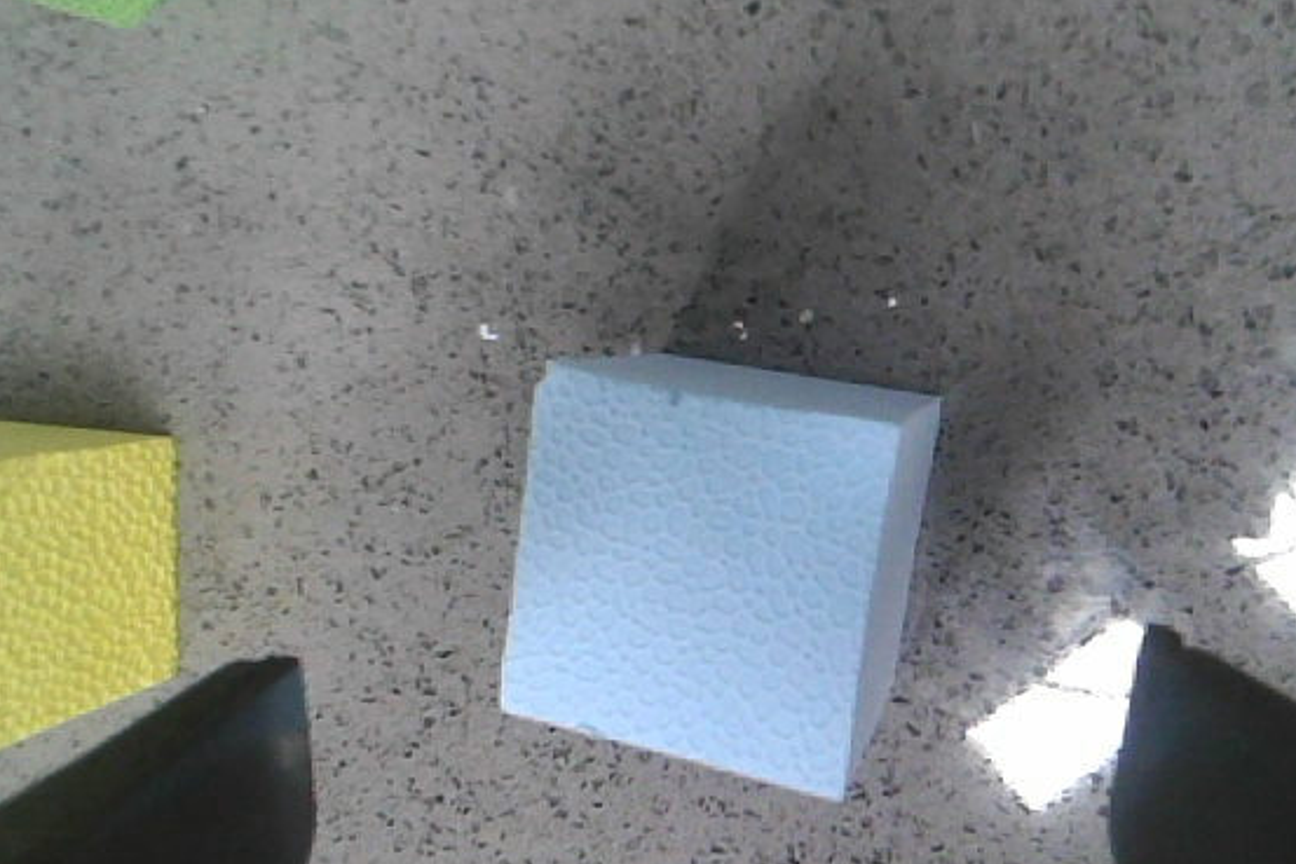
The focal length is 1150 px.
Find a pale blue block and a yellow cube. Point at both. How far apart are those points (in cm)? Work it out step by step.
Pale blue block: at (706, 567), depth ≈ 17.8 cm
Yellow cube: at (62, 572), depth ≈ 24.7 cm
Offset in the image plane ≈ 13.8 cm
Depth offset = 24.7 - 17.8 = 6.9 cm
Distance = sqrt(offset in the image plane^2 + depth offset^2) = sqrt(13.8^2 + 6.9^2) = 15.4 cm
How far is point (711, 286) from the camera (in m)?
0.235
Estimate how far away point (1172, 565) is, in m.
0.216
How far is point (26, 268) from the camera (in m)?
0.283
